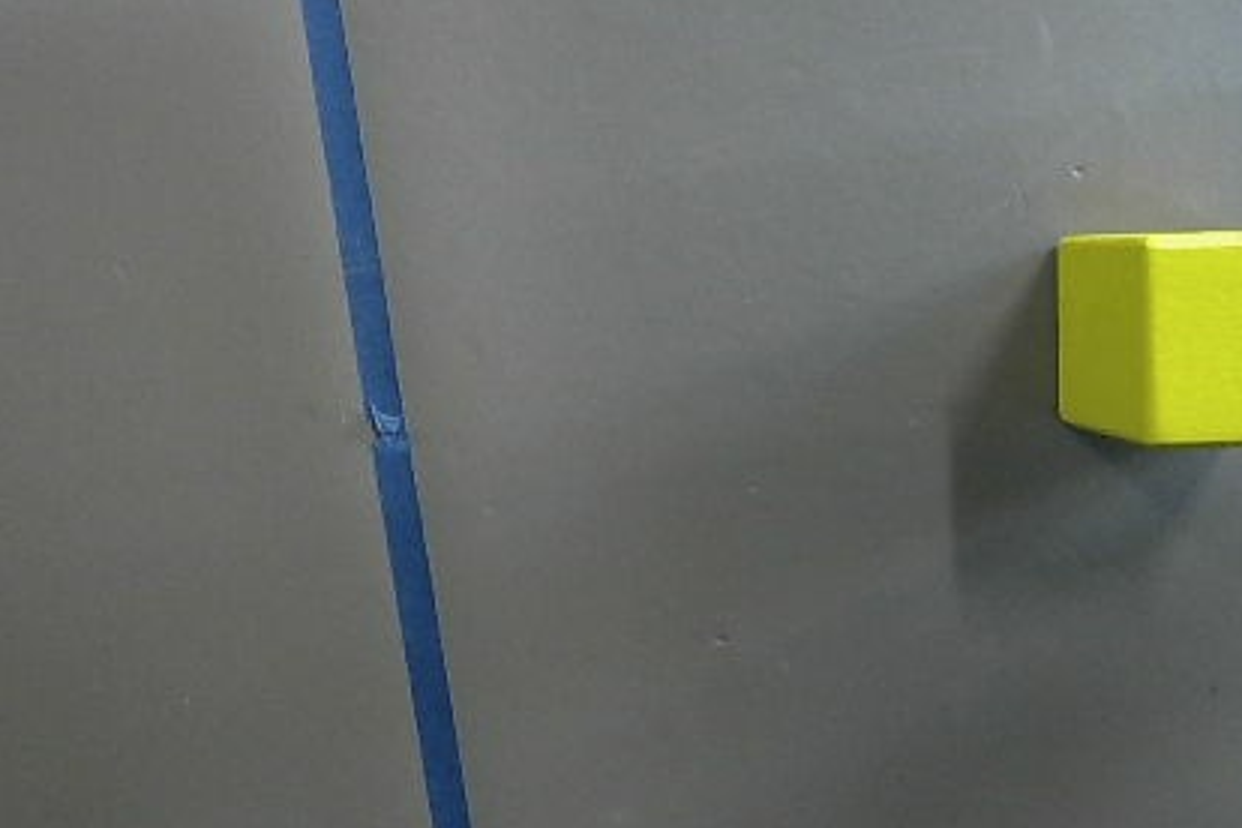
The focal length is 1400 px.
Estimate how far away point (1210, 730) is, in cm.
36.8
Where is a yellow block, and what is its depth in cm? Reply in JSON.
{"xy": [1198, 337], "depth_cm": 31.6}
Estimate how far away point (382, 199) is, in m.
0.36
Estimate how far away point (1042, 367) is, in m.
0.37
